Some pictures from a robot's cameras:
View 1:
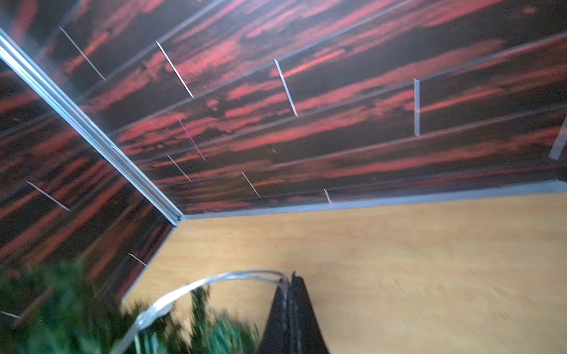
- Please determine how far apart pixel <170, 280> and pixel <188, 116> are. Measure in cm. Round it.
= 46
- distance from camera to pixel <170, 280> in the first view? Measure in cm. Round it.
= 61
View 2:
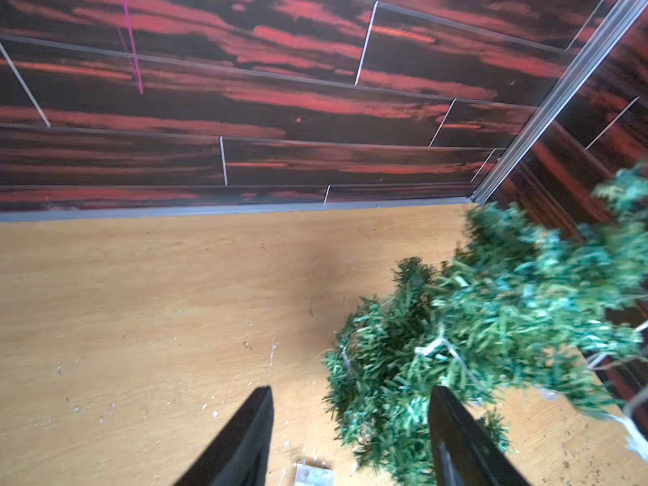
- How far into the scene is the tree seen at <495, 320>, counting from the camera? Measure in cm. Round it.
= 16
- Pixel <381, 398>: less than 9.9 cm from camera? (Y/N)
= N
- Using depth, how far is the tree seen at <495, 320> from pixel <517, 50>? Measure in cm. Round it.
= 58
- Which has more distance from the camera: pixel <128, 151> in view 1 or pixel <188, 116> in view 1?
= pixel <128, 151> in view 1
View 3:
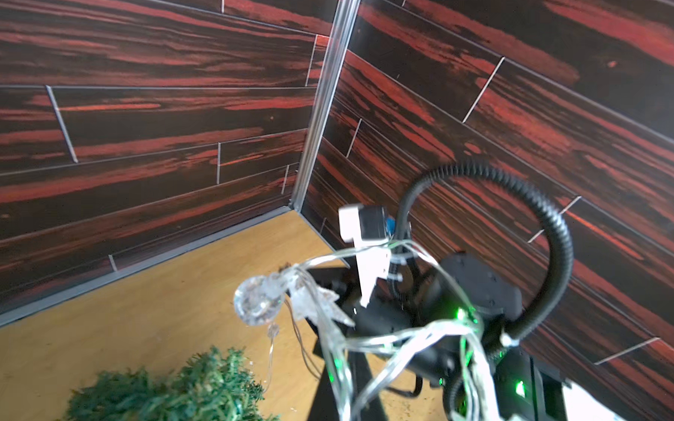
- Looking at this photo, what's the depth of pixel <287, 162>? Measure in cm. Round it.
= 78
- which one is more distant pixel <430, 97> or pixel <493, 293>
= pixel <430, 97>
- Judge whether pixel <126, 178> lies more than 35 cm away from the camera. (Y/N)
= Y
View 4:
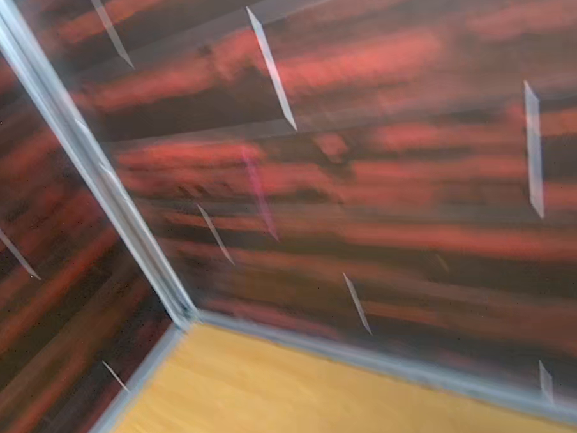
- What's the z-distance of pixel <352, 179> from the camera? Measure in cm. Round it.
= 50
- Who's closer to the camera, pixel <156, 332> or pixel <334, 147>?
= pixel <334, 147>
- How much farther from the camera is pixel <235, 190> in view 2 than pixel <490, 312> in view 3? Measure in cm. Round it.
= 40
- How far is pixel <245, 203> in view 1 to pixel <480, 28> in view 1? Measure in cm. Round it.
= 66
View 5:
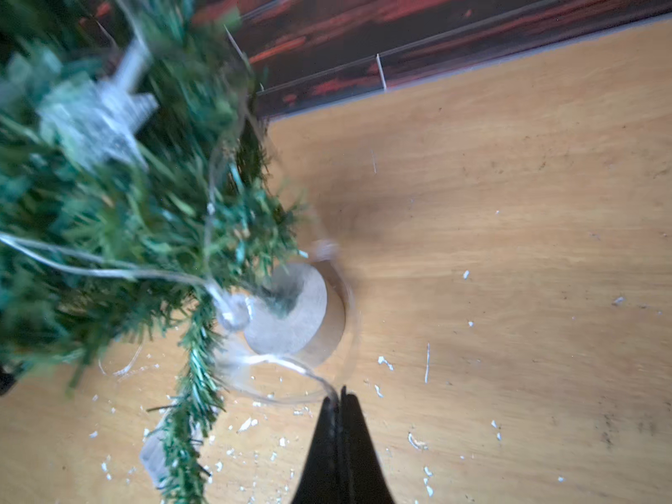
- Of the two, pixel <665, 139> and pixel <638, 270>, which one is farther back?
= pixel <665, 139>
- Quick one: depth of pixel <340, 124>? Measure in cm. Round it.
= 47
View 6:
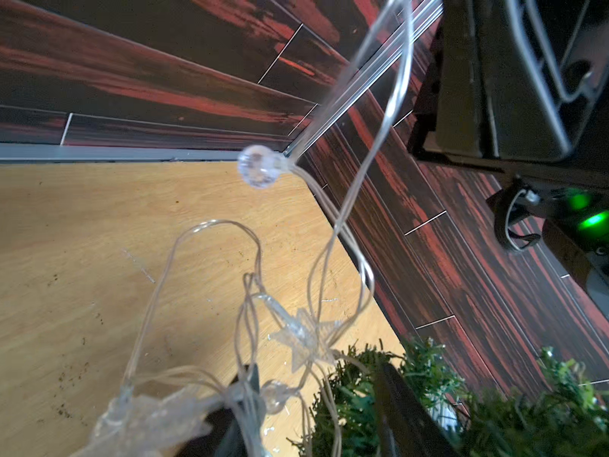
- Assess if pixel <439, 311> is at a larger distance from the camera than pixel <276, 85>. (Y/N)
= Y
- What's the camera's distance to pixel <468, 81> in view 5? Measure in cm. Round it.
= 40
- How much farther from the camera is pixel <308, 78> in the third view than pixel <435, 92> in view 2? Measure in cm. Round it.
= 11
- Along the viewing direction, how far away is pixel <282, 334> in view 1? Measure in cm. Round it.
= 6
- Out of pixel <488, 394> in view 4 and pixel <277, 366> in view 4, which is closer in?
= pixel <488, 394> in view 4
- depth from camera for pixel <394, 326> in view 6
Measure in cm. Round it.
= 73
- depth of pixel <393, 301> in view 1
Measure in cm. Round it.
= 35
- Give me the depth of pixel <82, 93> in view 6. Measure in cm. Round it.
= 28
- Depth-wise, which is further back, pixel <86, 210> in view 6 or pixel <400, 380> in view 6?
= pixel <86, 210> in view 6
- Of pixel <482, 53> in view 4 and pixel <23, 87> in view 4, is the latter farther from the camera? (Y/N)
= Y
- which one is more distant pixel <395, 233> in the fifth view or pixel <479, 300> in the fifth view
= pixel <395, 233> in the fifth view
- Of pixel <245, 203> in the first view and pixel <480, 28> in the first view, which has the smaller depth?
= pixel <480, 28> in the first view
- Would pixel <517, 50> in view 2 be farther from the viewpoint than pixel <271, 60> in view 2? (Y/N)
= Y
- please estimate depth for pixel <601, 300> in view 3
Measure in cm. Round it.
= 43
